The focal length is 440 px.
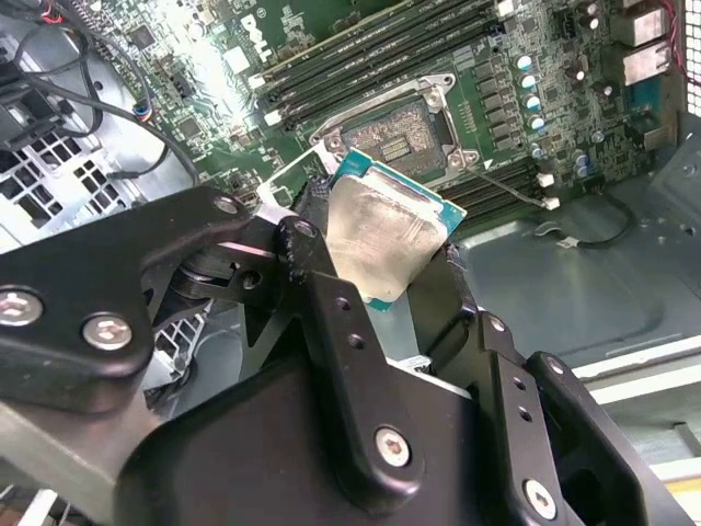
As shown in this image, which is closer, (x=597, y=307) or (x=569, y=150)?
(x=597, y=307)

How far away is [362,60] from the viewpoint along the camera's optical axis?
26.7 centimetres

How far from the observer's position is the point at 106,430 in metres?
0.058

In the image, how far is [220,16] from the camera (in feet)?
0.841

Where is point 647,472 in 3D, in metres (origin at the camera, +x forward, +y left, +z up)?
(0.088, -0.061, -0.043)

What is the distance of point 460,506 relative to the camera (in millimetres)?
67

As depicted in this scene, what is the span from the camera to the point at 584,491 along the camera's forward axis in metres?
0.090

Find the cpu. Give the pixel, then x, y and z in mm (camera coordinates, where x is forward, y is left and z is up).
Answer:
(382, 236), at (147, -12, 8)

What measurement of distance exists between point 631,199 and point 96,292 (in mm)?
327

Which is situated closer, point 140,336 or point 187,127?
point 140,336

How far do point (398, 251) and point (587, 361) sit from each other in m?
0.134

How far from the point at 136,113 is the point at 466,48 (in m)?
0.209

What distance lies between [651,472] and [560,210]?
0.858ft

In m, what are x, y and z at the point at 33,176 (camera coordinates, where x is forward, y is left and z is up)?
(0.267, 0.196, 0.052)

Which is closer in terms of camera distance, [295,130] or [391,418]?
[391,418]

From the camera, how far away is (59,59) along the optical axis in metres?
0.273

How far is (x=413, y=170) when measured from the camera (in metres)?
0.306

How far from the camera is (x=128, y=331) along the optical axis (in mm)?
62
